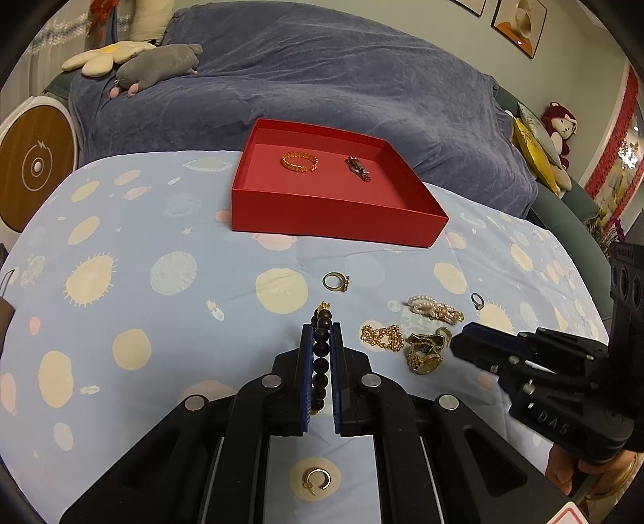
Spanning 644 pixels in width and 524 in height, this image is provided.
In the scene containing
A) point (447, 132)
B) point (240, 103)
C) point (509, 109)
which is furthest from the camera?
point (509, 109)

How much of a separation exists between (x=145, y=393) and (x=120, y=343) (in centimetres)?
4.7

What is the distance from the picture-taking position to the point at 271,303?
0.201m

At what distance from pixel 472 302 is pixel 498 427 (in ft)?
0.493

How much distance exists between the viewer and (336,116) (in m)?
0.711

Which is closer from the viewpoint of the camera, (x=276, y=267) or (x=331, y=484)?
(x=331, y=484)

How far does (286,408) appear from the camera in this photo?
70 millimetres

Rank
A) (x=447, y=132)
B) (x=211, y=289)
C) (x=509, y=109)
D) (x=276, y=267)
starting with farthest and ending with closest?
1. (x=509, y=109)
2. (x=447, y=132)
3. (x=276, y=267)
4. (x=211, y=289)

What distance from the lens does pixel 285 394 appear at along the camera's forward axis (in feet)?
0.247

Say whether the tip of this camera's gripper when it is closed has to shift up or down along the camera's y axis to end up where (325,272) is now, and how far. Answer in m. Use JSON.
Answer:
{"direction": "up", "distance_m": 0.033}

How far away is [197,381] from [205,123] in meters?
0.819

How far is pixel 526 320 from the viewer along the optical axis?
0.264 m

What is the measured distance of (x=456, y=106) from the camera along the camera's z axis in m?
1.001

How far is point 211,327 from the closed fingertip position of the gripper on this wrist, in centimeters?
9.6

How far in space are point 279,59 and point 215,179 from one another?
3.282 feet

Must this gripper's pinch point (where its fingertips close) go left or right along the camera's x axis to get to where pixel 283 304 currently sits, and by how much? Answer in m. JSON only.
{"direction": "left", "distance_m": 0.033}

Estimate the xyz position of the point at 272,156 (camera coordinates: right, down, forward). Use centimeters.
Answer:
(-8.2, -18.4, 36.5)

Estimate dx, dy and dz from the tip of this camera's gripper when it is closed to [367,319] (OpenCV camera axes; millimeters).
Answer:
(38, 8, 82)

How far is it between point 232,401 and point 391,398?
52 mm

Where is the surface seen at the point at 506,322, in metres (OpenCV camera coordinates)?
(0.233, 0.065, 0.252)

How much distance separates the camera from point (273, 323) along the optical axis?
0.190 metres

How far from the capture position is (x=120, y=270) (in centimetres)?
17.9

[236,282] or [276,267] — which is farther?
[276,267]

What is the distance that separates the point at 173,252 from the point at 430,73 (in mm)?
1484

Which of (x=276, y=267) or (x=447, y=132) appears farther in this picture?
(x=447, y=132)

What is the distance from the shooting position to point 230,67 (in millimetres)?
815

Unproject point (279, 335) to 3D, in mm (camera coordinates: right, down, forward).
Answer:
(-33, 49, 185)
